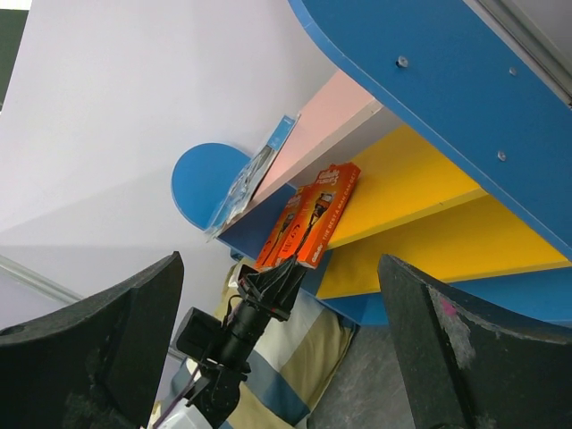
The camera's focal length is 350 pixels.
Depth-wise, along the approach, the orange box at (326, 197) lies in front of the fingers by 31.6 centimeters.
The lateral shift required before the jaws line up with the orange box at (326, 197) is 7.4 centimeters right.
